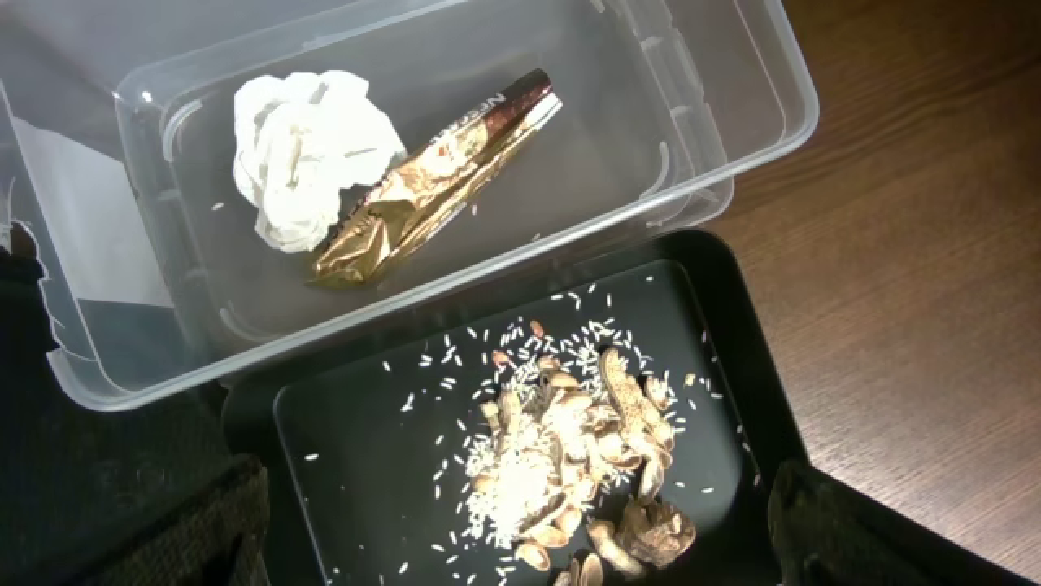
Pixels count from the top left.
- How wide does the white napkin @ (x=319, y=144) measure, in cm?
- Close to 8.4cm.
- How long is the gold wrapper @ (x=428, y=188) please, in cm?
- around 16.4cm
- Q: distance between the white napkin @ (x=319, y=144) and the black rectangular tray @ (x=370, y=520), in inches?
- I'd say 7.9in.
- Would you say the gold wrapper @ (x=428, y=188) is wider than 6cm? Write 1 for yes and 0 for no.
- 0
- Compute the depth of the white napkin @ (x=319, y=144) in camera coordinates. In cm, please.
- 25.9cm from the camera.
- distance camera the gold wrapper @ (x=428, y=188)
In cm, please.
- Its depth is about 28.3cm.
